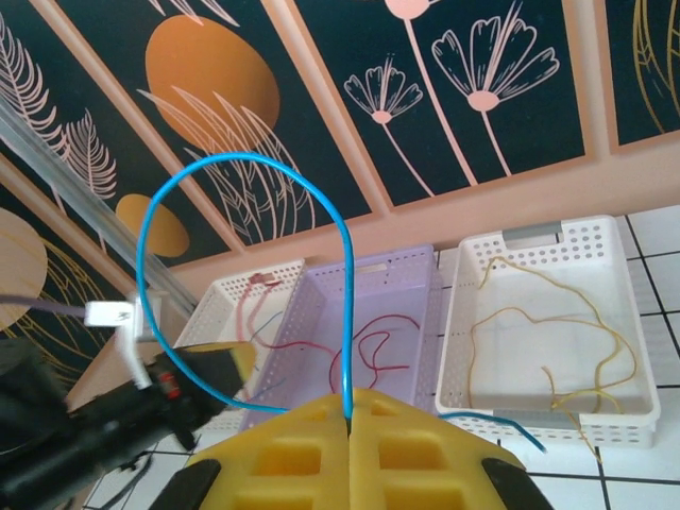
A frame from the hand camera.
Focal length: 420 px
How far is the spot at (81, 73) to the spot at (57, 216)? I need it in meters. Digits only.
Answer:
0.312
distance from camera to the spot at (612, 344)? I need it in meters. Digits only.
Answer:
0.508
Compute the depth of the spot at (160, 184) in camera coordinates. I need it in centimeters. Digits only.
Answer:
84.9
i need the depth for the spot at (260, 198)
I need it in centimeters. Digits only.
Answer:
81.7
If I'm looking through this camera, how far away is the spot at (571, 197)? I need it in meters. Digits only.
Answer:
0.667
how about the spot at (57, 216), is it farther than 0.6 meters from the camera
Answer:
yes
